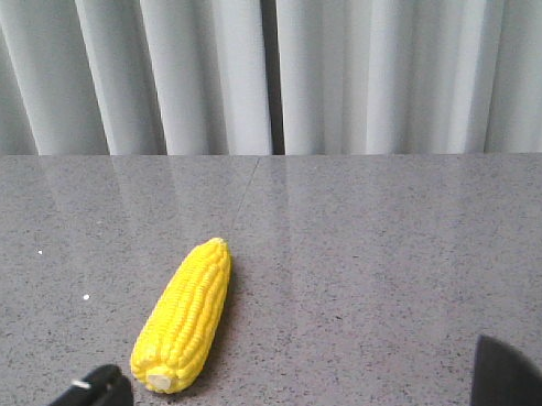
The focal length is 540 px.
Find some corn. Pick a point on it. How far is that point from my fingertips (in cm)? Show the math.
Where the fingertips would meet: pixel (309, 400), depth ≈ 11.7 cm
Corn: pixel (174, 340), depth ≈ 37.6 cm
Forward = object depth - fingertip depth = 37.6 - 11.7 = 25.9 cm
Right of the fingertips ≈ -8.6 cm
Down from the fingertips ≈ 3.0 cm
Total distance = sqrt(forward^2 + right^2 + down^2) = sqrt(25.9^2 + (-8.6)^2 + 3.0^2) = 27.5 cm
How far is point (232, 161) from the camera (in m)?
0.754
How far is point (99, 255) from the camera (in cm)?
55.7
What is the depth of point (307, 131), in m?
0.766
